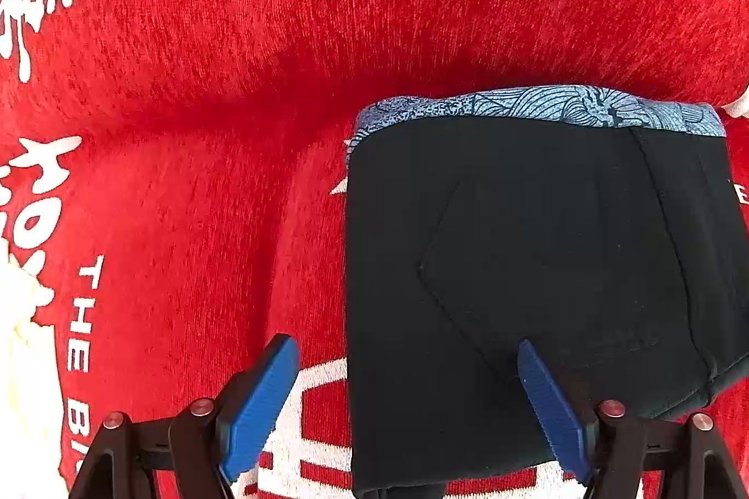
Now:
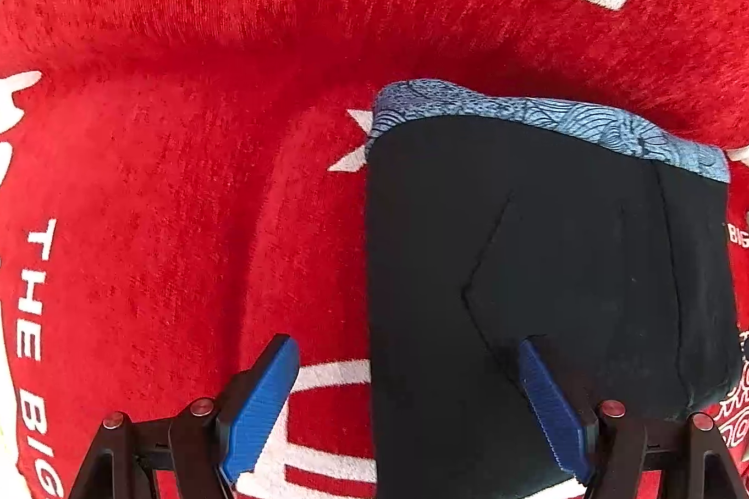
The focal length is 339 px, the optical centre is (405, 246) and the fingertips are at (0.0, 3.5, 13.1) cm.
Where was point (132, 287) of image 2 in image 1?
[168, 306]
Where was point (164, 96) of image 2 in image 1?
[190, 150]
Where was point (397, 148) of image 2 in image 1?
[365, 160]
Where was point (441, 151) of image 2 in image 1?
[401, 152]
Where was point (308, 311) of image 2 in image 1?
[319, 316]
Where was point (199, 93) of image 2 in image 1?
[220, 144]
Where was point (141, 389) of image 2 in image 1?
[174, 393]
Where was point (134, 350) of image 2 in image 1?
[170, 360]
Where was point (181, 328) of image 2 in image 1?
[211, 339]
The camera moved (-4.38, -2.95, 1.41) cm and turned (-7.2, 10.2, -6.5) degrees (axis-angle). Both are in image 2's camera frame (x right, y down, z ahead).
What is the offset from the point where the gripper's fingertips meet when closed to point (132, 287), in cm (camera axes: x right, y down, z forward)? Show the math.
In image 1: (168, 306)
Lens distortion: too large to triangulate
Depth by eye ≈ 17.9 cm
Right of the camera ≈ -19.2 cm
Down from the camera ≈ 2.9 cm
From the fingertips = (right, down, depth) − fingertips = (-19.2, 2.9, 17.9) − (0.0, 3.5, 13.1) = (-19.2, -0.6, 4.8) cm
Is that point where the fingertips would close? no
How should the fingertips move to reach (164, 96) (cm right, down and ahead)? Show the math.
In image 1: (190, 150)
Lens distortion: too large to triangulate
Depth by eye ≈ 20.0 cm
Right of the camera ≈ -19.3 cm
Down from the camera ≈ -12.0 cm
From the fingertips = (right, down, depth) − fingertips = (-19.3, -12.0, 20.0) − (0.0, 3.5, 13.1) = (-19.3, -15.5, 6.9) cm
Is that point where the fingertips would close? no
